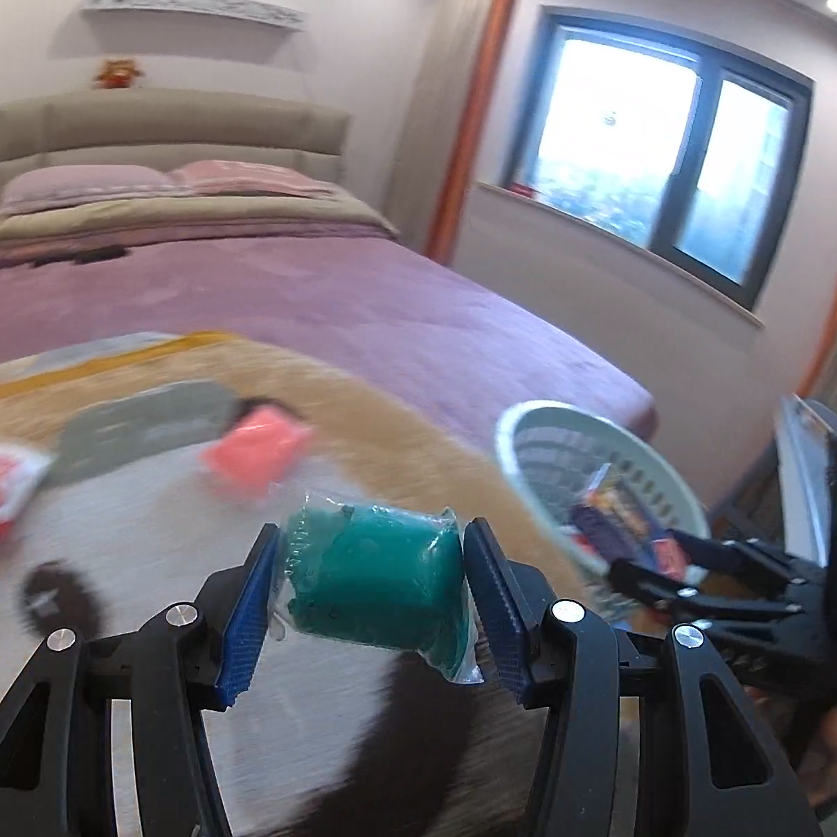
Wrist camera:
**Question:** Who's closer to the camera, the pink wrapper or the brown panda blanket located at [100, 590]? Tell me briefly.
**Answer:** It's the brown panda blanket.

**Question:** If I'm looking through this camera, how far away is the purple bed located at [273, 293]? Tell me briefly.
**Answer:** 100.7 cm from the camera.

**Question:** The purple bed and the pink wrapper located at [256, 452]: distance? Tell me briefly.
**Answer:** About 87.0 cm.

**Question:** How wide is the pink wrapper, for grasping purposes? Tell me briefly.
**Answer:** I'd put it at 4.3 cm.

